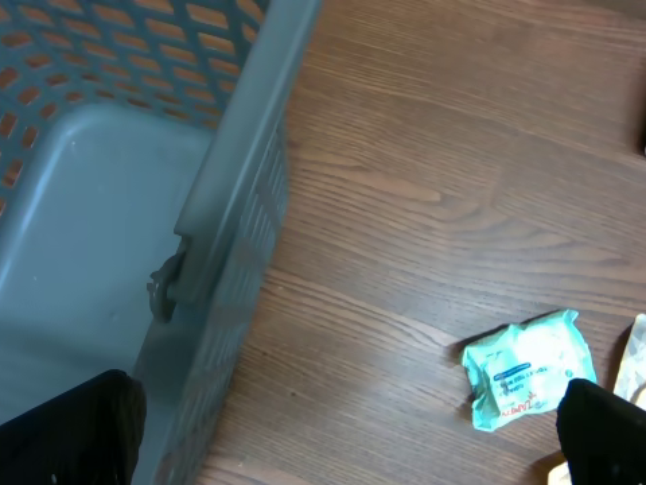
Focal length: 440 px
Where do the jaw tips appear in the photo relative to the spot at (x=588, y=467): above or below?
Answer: In the photo, the jaw tips are above the spot at (x=588, y=467).
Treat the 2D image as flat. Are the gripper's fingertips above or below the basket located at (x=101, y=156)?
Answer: The gripper's fingertips appear below the basket located at (x=101, y=156) in the 2D image.
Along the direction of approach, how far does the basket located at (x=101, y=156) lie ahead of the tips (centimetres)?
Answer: The basket located at (x=101, y=156): 32.3 centimetres.
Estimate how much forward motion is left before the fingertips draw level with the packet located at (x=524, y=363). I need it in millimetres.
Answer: 214 millimetres from the fingertips.
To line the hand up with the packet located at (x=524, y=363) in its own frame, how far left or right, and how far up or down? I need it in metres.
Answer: It's 0.149 metres right and 0.179 metres down.
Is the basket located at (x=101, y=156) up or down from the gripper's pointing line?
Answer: It's down in the gripper's frame.
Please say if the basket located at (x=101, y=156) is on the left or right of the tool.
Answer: Left for the basket located at (x=101, y=156).
